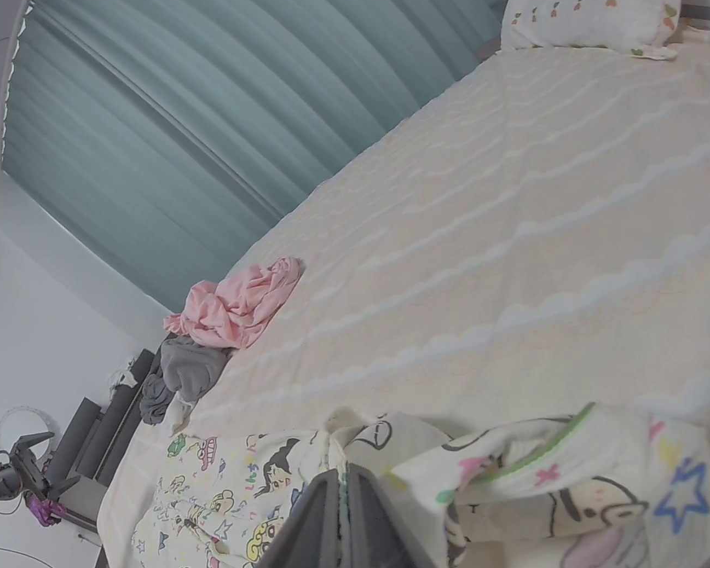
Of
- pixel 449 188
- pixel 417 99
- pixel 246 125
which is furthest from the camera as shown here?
pixel 246 125

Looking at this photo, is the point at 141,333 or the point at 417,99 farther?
the point at 141,333

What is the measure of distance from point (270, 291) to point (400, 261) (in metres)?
0.290

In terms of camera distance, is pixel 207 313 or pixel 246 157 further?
pixel 246 157

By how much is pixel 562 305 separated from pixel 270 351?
1.216 feet

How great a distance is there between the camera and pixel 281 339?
15.82 inches

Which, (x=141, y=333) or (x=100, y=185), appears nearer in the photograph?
(x=100, y=185)

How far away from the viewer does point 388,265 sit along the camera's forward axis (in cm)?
33.2

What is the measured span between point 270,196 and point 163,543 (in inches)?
64.69

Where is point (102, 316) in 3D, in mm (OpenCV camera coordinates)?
(-2176, 206, 1900)

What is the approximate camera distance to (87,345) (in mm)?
1775

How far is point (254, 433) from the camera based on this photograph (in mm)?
282

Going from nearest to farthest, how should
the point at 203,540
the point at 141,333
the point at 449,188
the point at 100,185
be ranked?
1. the point at 203,540
2. the point at 449,188
3. the point at 100,185
4. the point at 141,333

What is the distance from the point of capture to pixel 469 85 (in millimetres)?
688

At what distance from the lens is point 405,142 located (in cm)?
70.5

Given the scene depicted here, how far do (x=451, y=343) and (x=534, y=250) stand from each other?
9.6 cm

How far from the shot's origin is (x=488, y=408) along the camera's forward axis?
14.3cm

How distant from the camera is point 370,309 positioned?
0.294 meters

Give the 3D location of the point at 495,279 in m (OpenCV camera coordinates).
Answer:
(0.107, -0.005, 0.205)

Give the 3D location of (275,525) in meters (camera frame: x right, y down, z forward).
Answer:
(-0.054, 0.165, 0.148)

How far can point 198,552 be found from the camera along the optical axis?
0.167m

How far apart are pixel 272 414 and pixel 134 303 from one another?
8.825ft

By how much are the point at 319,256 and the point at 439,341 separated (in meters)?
0.372
